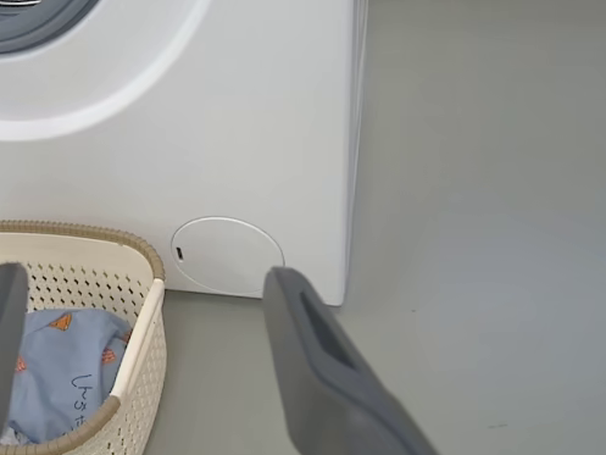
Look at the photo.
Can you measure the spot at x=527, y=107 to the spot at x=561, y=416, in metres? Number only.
0.42
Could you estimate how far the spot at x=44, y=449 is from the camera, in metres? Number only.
0.36
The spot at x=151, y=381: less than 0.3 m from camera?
no
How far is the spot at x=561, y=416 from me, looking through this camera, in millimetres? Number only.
527
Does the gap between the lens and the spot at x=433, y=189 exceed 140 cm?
no
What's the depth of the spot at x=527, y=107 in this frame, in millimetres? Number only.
828
